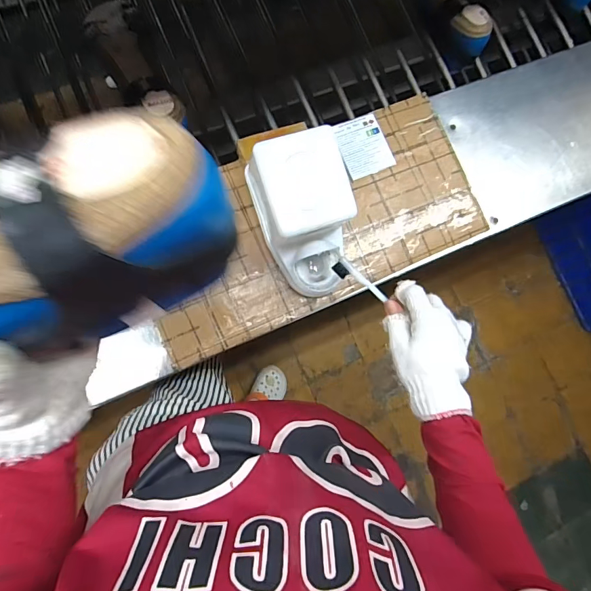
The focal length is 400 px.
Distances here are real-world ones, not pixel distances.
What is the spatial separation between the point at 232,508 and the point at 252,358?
1.058 meters

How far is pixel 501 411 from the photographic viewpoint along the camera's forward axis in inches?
56.36

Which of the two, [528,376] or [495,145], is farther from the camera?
[528,376]

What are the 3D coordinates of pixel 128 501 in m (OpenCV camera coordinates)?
(-0.111, 0.137, 0.265)

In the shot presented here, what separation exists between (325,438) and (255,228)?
11.68 inches

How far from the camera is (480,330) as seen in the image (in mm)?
1482

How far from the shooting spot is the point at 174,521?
0.248 m

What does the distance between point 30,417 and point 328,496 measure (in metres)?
0.181

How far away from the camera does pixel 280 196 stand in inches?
17.50

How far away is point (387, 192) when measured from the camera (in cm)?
58.9

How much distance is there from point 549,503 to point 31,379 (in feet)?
5.817

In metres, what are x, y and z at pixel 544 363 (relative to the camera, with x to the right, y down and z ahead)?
(0.923, 0.252, 1.480)

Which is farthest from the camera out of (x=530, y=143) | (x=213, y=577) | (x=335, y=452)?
(x=530, y=143)

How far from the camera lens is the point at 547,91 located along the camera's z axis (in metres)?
0.657

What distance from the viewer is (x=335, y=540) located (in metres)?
0.227

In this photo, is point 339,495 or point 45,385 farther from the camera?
point 339,495

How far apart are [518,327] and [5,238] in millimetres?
1644

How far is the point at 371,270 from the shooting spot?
56.9 centimetres

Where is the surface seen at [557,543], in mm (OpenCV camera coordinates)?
(953, 901, 1452)

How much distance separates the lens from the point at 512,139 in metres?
0.642

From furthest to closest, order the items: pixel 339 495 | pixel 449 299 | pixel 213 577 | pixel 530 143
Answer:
pixel 449 299
pixel 530 143
pixel 339 495
pixel 213 577

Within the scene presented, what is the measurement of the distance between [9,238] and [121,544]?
18.6 cm

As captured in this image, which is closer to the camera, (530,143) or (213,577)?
(213,577)
